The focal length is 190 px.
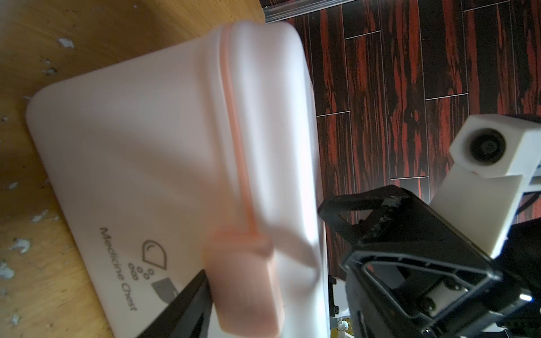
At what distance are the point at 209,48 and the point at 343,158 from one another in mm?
641

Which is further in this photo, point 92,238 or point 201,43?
point 92,238

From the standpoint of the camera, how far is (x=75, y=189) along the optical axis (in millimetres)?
101

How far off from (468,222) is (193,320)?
176 mm

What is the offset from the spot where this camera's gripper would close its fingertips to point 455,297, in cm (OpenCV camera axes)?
(10.3, 1.7, 1.3)

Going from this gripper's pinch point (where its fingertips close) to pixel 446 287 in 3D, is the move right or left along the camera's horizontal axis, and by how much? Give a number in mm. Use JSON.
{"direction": "right", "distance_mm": 99}

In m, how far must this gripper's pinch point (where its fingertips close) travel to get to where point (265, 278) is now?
0.027

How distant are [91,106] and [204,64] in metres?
0.059

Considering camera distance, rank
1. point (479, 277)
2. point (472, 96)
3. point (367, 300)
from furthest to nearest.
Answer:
point (472, 96), point (479, 277), point (367, 300)

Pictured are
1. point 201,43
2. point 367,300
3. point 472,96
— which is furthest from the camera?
point 472,96

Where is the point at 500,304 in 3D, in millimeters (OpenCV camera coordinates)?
(129, 72, 109)

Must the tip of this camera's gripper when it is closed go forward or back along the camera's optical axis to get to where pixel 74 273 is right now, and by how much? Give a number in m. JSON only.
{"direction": "forward", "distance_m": 0.026}

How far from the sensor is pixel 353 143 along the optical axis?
64.1 cm

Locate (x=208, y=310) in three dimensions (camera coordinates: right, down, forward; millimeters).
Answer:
(-28, 52, 76)

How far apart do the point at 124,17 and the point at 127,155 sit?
0.161 meters

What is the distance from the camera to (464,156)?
4.97 inches

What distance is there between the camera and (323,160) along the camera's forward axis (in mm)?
669

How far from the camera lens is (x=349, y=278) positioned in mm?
101

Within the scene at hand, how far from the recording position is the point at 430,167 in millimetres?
589

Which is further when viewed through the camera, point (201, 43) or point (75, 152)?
point (75, 152)

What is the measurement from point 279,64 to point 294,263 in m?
0.072

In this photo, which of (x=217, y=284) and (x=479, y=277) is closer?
(x=217, y=284)

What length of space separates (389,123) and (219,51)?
26.66 inches

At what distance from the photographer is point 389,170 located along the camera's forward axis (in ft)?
2.028

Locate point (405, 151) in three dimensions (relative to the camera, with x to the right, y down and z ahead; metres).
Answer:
(0.408, -0.060, 0.603)

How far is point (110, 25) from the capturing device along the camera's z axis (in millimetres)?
154

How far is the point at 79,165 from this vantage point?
0.309 feet
